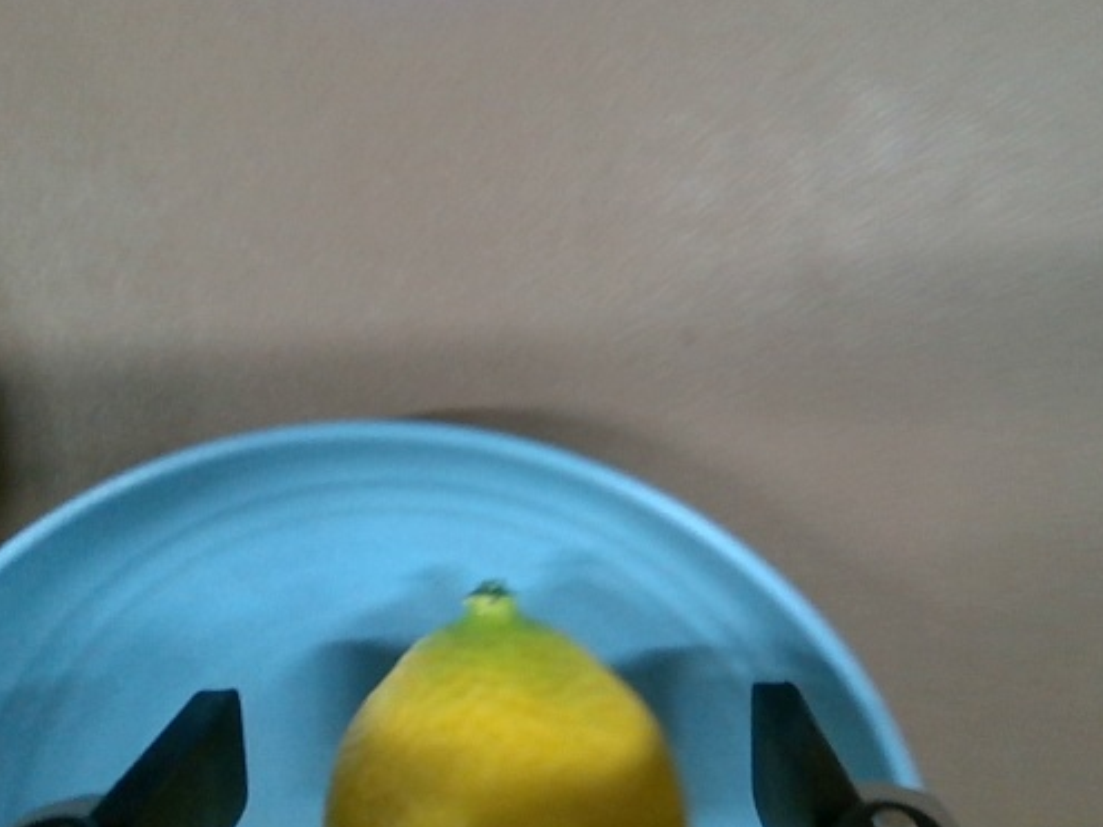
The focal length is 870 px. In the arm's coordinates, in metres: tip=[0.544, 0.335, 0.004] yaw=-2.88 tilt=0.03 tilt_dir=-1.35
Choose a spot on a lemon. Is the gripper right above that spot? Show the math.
Lemon: pixel (504, 779)
Going straight down, the gripper lands at: (500, 696)
Gap right in the image ≈ 0.004 m
Gap up in the image ≈ 0.009 m, after correcting for the viewing angle (in raw pixels, the point is below the landing spot)
Image right, in the arm's axes = (cos(yaw), sin(yaw)) = (cos(-2.88), sin(-2.88)) = (-0.966, -0.259)
Image up, in the arm's axes = (-sin(yaw), cos(yaw)) = (0.259, -0.966)
Move = gap right × image right + gap up × image up = 0.004 × (-0.966, -0.259) + 0.009 × (0.259, -0.966) = (-0.002, -0.010) m
Goal = tip + move = (0.544, 0.335) + (-0.002, -0.010) = (0.542, 0.325) m
Distance to move = √((-0.002)² + (-0.010)²) = 0.010 m
Lined up (within 0.02 m)? 0.010 < 0.02, so yes
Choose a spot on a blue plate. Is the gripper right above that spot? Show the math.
Blue plate: pixel (268, 567)
Going straight down, the gripper lands at: (500, 696)
Gap right in the image ≈ -0.043 m
Gap up in the image ≈ 0.026 m
Image right, in the arm's axes = (cos(yaw), sin(yaw)) = (cos(-2.88), sin(-2.88)) = (-0.966, -0.259)
Image up, in the arm's axes = (-sin(yaw), cos(yaw)) = (0.259, -0.966)
Move = gap right × image right + gap up × image up = -0.043 × (-0.966, -0.259) + 0.026 × (0.259, -0.966) = (0.048, -0.014) m
Goal = tip + move = (0.544, 0.335) + (0.048, -0.014) = (0.592, 0.321) m
Distance to move = √(0.048² + (-0.014)²) = 0.050 m
Lined up (within 0.02 m)? 0.050 ≥ 0.02, so no
